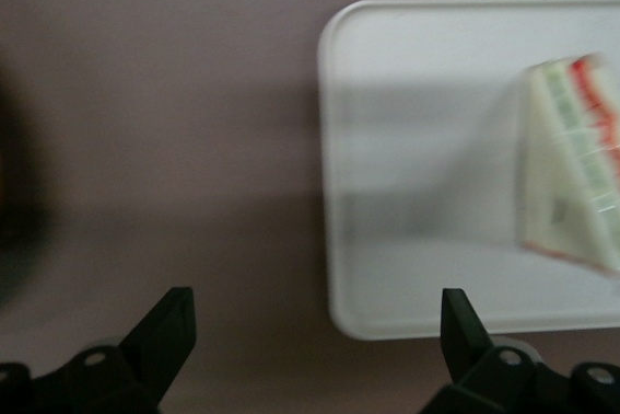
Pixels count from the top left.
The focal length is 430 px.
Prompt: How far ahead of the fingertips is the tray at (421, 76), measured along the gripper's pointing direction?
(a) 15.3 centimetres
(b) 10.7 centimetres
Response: a

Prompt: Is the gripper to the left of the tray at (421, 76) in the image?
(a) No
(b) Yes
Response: b

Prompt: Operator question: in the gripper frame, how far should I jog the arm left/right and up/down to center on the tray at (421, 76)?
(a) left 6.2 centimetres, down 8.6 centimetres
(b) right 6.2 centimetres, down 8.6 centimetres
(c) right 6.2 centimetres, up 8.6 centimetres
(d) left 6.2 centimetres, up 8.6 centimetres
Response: c

